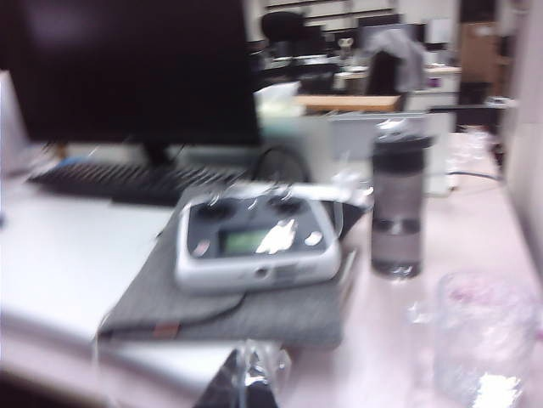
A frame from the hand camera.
1. which is nearer, point x=134, y=167 or the grey controller at x=260, y=239
Reply in plain English.
the grey controller at x=260, y=239
2. At what distance from the camera does point x=479, y=373 appear? I need it in centimeters. Reply in plain English.
About 31.2 centimetres.
3. Report the depth value at point x=109, y=111. I need it in centimeters. Reply in plain English.
Roughly 74.7 centimetres from the viewpoint.
